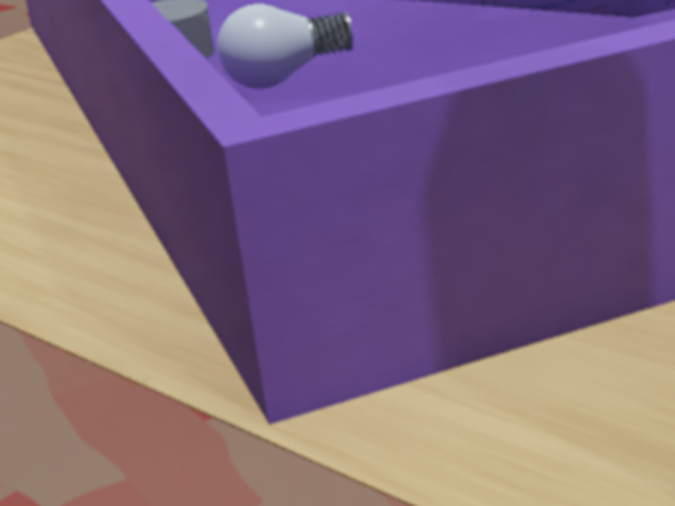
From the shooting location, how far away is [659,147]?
0.355 meters

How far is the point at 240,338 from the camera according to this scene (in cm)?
35.3

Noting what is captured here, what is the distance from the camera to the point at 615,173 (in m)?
0.353

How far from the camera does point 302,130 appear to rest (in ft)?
1.045

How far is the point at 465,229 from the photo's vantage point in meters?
0.344

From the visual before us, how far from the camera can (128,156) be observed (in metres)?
0.469

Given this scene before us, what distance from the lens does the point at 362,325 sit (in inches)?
13.57

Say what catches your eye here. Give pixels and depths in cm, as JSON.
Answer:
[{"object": "bulb", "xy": [278, 44], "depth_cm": 54.1}]

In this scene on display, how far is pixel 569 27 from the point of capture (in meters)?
0.586
